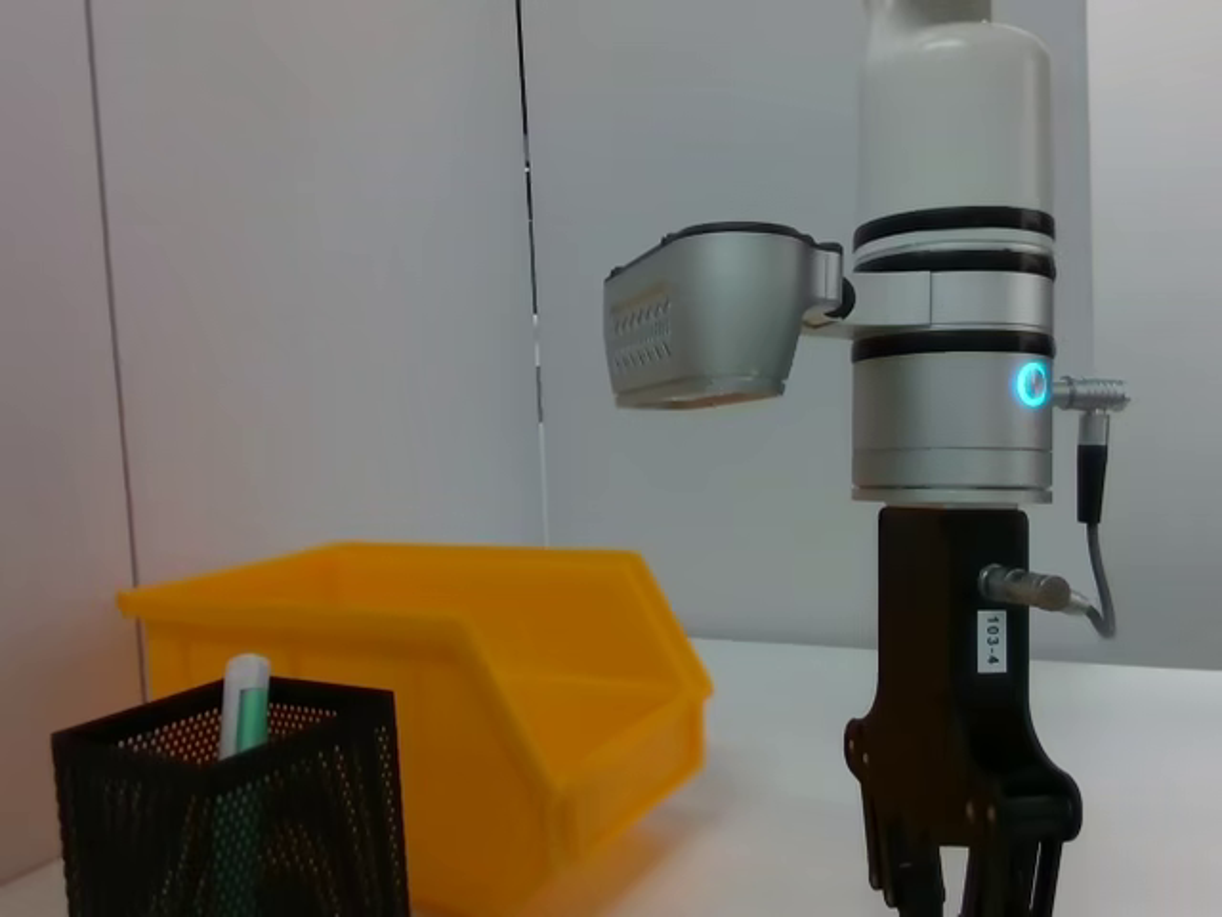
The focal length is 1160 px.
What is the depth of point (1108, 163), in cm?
137.5
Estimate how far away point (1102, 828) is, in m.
0.499
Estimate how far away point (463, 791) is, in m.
0.427
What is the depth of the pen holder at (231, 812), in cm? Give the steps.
Real span ≈ 9.6 cm
Edge pixels: (56, 786), (400, 786)
Span in pixels = 400 - 56 = 344 px
Distance from the camera = focal length · real span / span in pixels = 1160 · 9.6 / 344 = 32.4 cm
